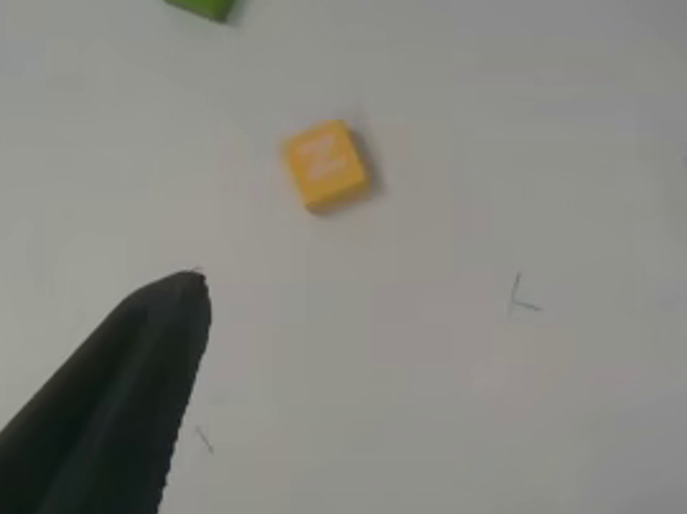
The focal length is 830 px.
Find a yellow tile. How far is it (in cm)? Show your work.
Location: (319, 153)
Opposite edges: (310, 128), (339, 201)
Span in pixels = √((339 − 310)² + (201 − 128)²) = 79 px
Actual span ≈ 3.3 cm
Depth = focal length × actual span ÷ span in pixels = 830 × 3.3 ÷ 79 = 34.7 cm
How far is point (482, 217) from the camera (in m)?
0.35
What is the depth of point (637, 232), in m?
0.35
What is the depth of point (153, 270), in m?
0.36
